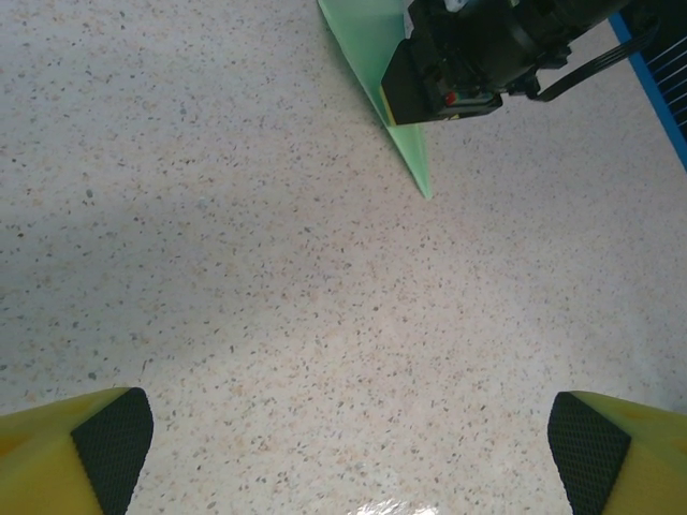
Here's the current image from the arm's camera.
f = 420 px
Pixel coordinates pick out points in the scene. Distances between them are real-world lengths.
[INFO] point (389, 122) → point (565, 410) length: 29.6 centimeters.
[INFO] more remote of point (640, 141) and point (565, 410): Point (640, 141).
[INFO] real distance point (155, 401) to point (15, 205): 13.3 centimeters.
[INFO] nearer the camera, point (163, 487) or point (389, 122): Point (163, 487).
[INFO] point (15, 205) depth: 22.8 centimeters.
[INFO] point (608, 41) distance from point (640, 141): 17.2 centimeters.
